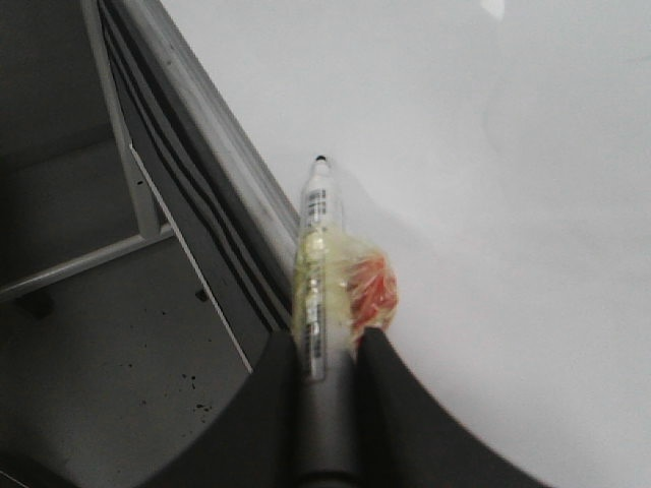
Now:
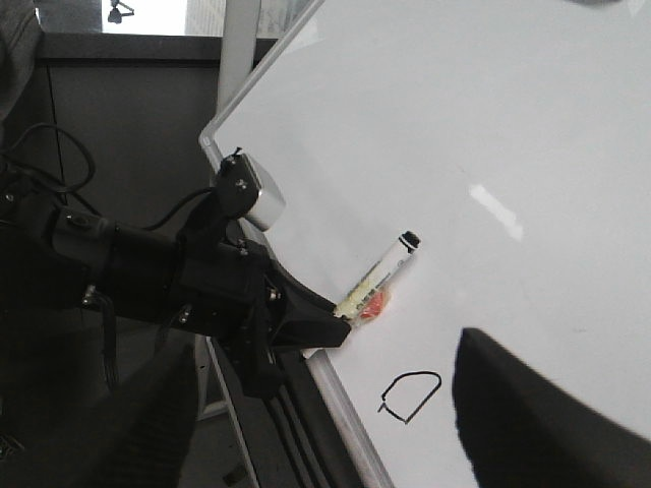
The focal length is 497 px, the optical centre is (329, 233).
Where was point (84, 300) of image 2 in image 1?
moved
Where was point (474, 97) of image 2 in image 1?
out of view
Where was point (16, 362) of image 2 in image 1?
out of view
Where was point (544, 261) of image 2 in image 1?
out of view
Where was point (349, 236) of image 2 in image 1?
out of view
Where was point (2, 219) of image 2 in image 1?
moved
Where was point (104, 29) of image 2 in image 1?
out of view
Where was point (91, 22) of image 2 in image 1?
out of view
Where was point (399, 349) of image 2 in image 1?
[347, 63]
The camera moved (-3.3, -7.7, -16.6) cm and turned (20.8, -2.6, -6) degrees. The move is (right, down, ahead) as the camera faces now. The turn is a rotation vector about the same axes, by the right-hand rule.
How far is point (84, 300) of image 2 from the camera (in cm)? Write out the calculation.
In image 1: it moved, so can't triangulate
Estimated depth ≈ 28.7 cm
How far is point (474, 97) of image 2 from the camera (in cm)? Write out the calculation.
In image 1: out of view, so can't triangulate
Estimated depth ≈ 39.2 cm
